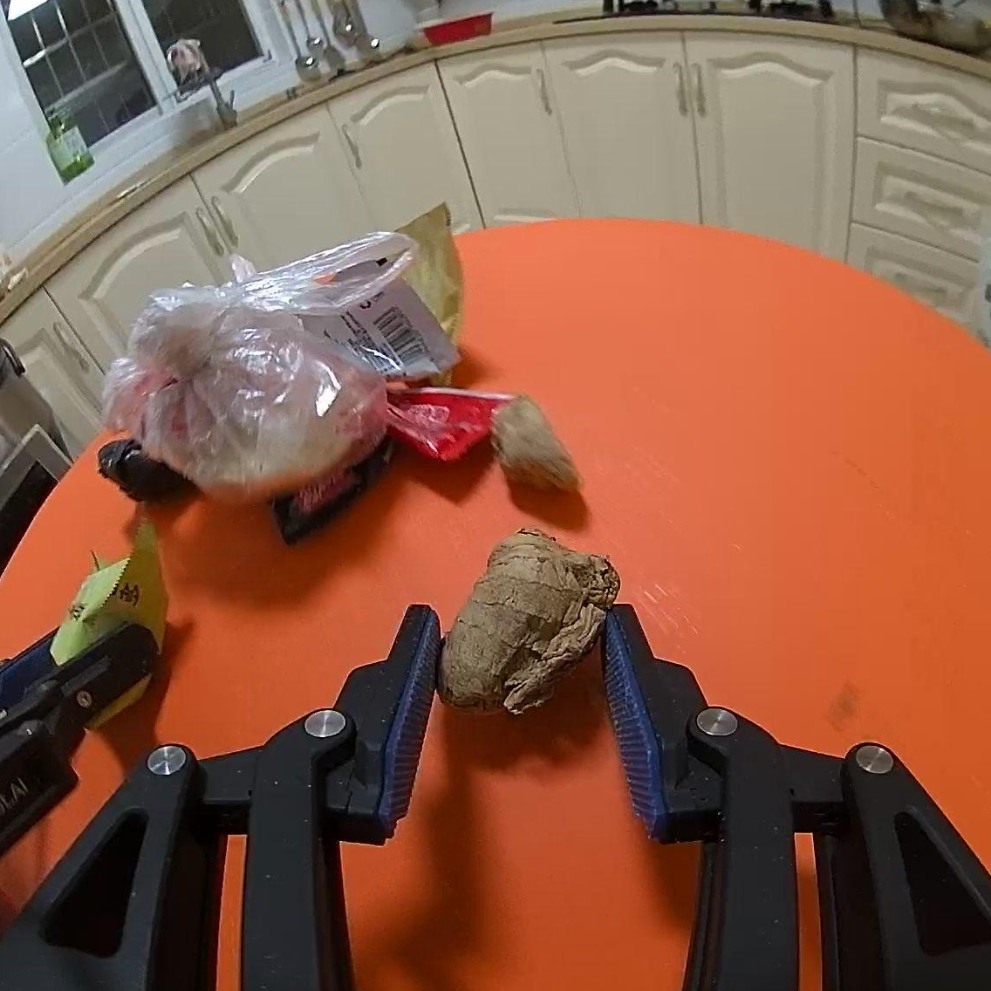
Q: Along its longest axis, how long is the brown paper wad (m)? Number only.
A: 0.040
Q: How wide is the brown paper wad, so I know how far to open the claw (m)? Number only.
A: 0.028
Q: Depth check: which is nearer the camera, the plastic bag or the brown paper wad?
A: brown paper wad
